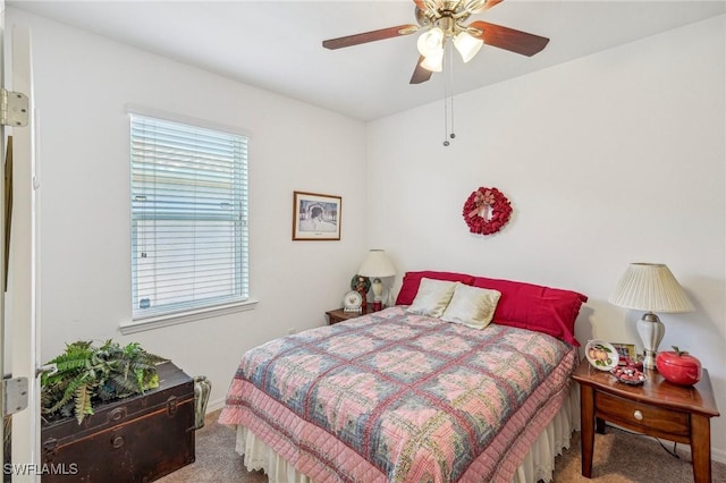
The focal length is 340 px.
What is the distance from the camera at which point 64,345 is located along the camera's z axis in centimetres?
205

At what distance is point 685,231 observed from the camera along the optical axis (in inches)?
84.2

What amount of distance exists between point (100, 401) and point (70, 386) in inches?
6.4

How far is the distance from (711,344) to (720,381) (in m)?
0.22

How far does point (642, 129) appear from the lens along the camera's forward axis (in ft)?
7.46

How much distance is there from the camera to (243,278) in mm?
2939

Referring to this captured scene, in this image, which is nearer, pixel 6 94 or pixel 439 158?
pixel 6 94

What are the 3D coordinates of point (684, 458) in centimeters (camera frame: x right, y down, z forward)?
(199, 134, 210)

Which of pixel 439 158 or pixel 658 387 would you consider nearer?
pixel 658 387

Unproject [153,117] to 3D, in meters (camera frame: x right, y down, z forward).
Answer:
(-1.46, -0.87, 2.37)

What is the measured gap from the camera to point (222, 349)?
2.78m

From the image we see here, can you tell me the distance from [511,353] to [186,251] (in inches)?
93.4

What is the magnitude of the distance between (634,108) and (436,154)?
1544 mm

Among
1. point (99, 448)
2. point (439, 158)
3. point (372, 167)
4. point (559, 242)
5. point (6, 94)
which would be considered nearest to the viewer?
point (6, 94)

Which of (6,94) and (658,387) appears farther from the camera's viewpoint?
(658,387)

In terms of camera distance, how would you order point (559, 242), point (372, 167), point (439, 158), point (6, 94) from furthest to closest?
point (372, 167)
point (439, 158)
point (559, 242)
point (6, 94)

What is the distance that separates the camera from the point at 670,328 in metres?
2.18

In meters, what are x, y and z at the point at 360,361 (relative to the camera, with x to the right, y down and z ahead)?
(-0.02, 0.66, 1.86)

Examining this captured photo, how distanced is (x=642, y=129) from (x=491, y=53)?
114cm

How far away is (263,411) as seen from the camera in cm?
183

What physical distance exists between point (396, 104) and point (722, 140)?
7.86 feet

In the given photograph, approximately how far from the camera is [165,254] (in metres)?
2.48

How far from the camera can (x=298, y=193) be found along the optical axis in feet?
10.8
